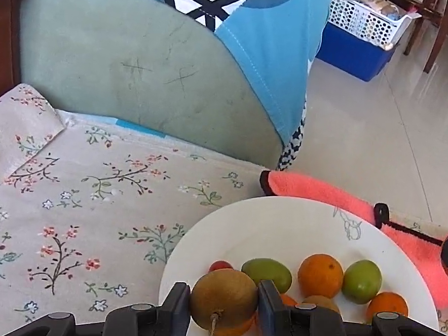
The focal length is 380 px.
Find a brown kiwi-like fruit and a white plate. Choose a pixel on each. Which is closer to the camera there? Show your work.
Brown kiwi-like fruit: at (225, 296), depth ≈ 14.1 cm
White plate: at (287, 230), depth ≈ 31.0 cm
Compare the depths: 14.1 < 31.0
Answer: brown kiwi-like fruit
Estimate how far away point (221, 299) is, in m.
0.14
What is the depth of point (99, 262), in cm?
26.3
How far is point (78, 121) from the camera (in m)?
0.38
